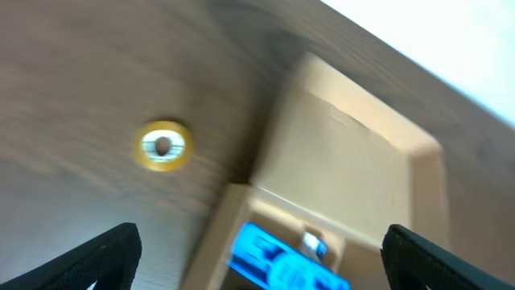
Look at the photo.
The gripper's remaining advance to be level with the tape roll at pixel (163, 130) is 7.4 in.
The side-to-side move that centers the gripper on the tape roll at pixel (163, 130) is 4.0 in left.
